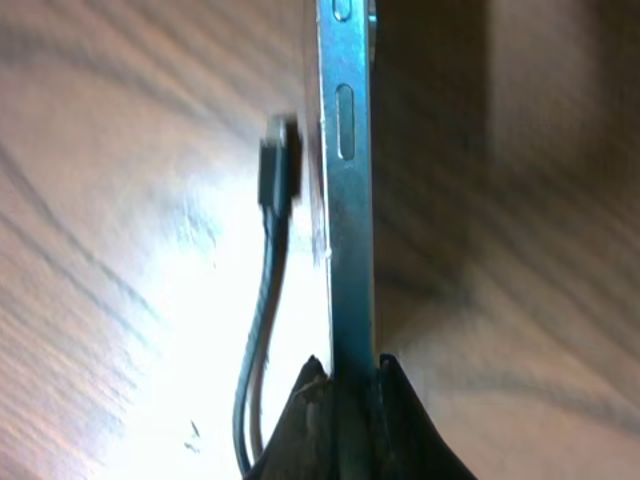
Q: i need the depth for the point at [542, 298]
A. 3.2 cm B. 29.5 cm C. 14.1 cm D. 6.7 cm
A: C. 14.1 cm
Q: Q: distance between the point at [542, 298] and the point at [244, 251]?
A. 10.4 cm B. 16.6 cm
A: A. 10.4 cm
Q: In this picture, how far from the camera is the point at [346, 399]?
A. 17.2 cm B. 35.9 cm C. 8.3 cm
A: C. 8.3 cm
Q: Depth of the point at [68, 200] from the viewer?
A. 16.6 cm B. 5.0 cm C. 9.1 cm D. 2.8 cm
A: A. 16.6 cm
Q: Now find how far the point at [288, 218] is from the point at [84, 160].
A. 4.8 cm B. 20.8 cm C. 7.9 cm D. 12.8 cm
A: C. 7.9 cm
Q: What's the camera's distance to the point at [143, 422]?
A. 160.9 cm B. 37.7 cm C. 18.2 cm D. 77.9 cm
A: C. 18.2 cm
